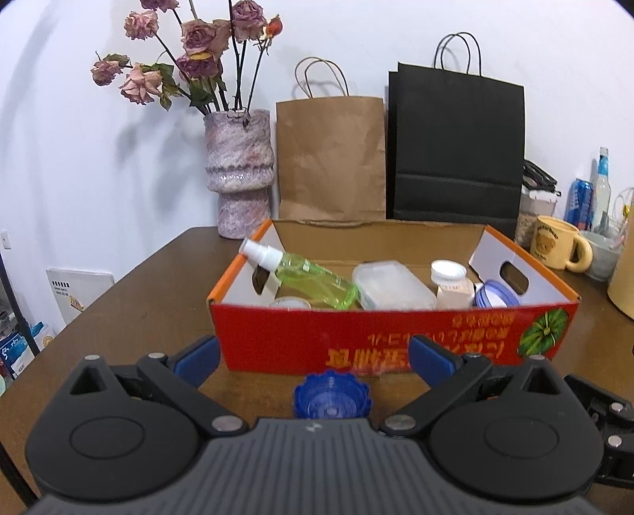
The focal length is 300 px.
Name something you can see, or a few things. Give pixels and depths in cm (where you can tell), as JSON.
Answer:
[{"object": "green spray bottle", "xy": [309, 277], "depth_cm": 29.9}, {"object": "black bag", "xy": [456, 147], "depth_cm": 44.4}, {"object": "white-capped jar", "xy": [450, 279], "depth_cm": 29.9}, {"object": "red cardboard box", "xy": [396, 337], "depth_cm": 21.0}, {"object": "clear lidded container", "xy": [392, 285]}, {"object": "brown paper bag", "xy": [331, 159], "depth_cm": 52.2}]

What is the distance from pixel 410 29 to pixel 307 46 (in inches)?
8.68

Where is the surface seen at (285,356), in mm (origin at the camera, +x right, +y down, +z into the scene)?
(-24, 72, 226)

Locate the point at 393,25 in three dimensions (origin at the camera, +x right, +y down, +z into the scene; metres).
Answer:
(0.162, -0.493, 0.445)

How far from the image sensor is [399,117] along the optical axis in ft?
1.439

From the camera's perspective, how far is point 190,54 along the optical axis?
0.328m

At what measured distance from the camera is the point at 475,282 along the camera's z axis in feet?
1.253

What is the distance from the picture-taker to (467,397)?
2.88 inches

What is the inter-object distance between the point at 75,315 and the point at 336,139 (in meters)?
1.121

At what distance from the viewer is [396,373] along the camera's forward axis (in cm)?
23.3

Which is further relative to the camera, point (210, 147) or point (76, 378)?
point (210, 147)

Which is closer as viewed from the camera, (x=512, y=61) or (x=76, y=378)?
(x=76, y=378)

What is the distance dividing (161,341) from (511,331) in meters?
0.334

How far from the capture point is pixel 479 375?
0.256 ft

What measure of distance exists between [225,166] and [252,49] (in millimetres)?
284

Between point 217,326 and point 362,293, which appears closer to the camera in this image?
point 217,326

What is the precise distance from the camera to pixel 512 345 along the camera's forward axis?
0.695 ft

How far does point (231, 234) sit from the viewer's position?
55.1cm
